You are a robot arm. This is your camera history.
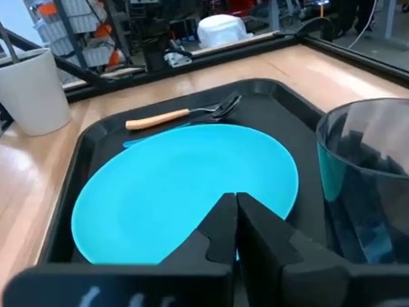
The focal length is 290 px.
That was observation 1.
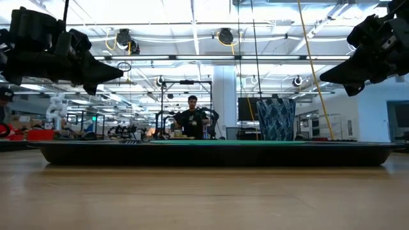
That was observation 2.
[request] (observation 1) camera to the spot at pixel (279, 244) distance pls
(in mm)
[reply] 66 mm.
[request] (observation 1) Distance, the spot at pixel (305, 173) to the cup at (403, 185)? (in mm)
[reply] 133 mm.
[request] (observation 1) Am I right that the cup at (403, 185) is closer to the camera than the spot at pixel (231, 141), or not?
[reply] Yes.
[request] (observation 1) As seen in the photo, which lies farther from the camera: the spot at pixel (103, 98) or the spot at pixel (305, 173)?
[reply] The spot at pixel (103, 98).
